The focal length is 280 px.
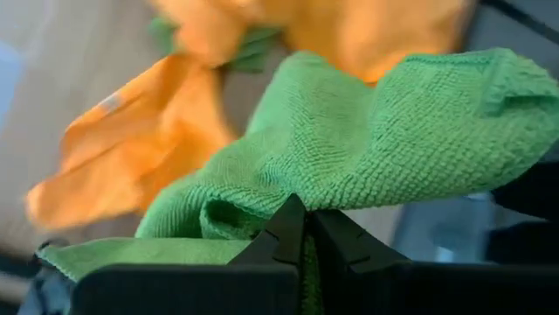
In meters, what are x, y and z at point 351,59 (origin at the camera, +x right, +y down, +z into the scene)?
(0.098, -0.141, 0.394)

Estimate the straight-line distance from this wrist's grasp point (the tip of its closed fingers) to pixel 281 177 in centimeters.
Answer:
1.6

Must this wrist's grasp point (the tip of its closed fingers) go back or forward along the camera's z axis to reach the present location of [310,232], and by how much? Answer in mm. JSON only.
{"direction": "back", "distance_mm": 19}

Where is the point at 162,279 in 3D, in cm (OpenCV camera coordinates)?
(-1.5, 1.5, 3.5)

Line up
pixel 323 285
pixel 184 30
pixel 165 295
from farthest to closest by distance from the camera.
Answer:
pixel 184 30 → pixel 323 285 → pixel 165 295

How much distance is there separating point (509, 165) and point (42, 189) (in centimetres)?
43.0

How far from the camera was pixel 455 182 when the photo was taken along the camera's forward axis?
0.292 feet

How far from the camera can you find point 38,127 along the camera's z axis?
13.59 inches

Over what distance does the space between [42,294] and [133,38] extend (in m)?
0.331

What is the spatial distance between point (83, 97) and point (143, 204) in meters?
0.156

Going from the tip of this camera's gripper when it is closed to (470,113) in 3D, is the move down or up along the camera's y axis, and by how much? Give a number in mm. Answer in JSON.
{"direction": "up", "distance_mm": 35}

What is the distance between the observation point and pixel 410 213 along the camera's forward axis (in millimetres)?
451

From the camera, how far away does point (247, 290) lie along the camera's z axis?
0.116 ft

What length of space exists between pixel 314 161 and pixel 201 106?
0.277 metres

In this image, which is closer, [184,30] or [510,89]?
[510,89]

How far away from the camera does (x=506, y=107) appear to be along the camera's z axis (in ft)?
0.303

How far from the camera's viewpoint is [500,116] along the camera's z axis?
92 millimetres

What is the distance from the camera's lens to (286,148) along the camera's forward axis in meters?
0.117

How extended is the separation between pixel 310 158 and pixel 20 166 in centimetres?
40.7

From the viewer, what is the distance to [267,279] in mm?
35

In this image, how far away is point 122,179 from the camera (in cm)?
34.1

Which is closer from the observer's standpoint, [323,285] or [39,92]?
[323,285]

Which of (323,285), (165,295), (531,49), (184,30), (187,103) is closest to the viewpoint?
(165,295)

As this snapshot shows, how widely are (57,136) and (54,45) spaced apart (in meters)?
0.112

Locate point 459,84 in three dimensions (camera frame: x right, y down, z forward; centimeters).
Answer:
(6.5, -2.7, 10.2)

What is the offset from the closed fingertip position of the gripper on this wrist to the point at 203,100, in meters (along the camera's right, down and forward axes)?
(-0.107, -0.093, 0.240)

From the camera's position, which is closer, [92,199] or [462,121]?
[462,121]
